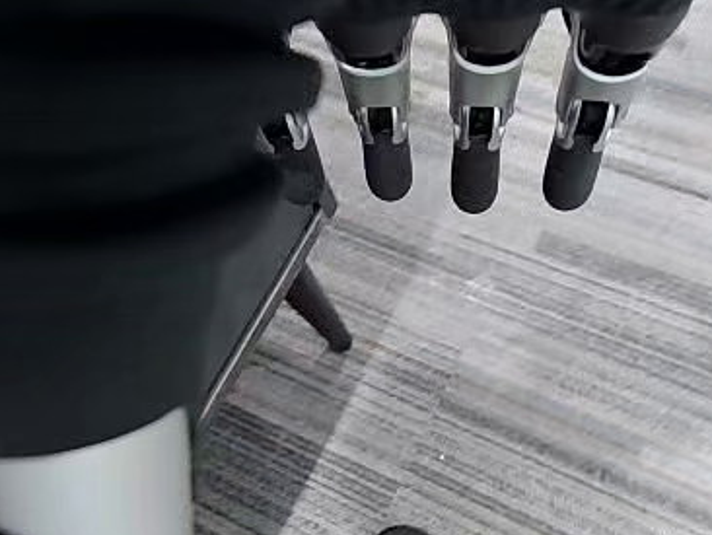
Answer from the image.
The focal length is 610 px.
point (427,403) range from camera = 59 centimeters.
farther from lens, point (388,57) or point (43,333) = Point (388,57).
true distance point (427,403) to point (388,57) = 48 centimeters.
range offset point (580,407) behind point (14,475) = 49 centimeters.
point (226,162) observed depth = 6 centimeters.
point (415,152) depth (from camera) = 74 centimeters.
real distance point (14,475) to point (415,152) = 70 centimeters.
